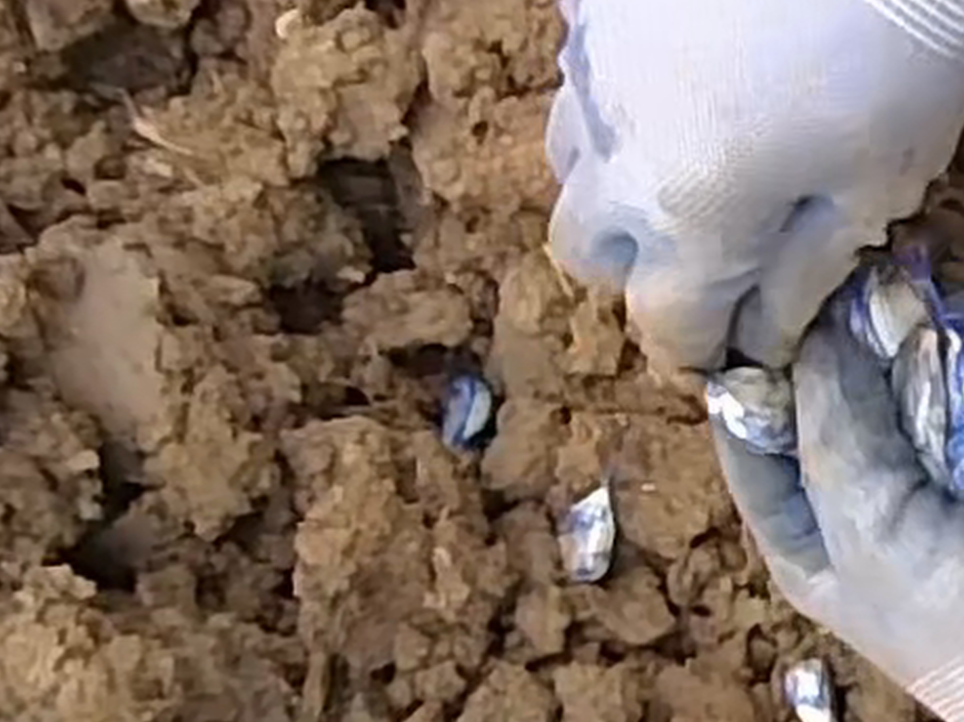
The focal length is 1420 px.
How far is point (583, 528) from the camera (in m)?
0.422
